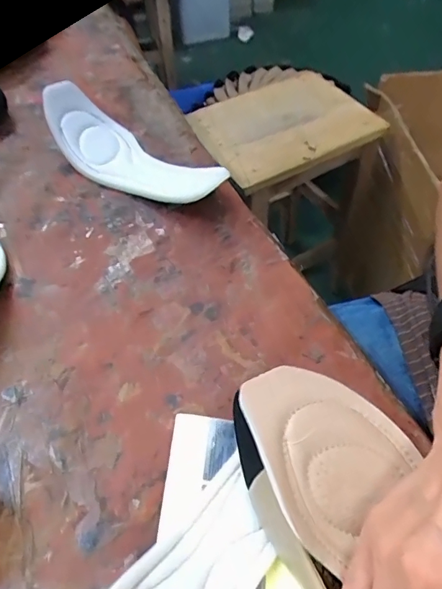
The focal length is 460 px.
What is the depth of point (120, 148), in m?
0.44
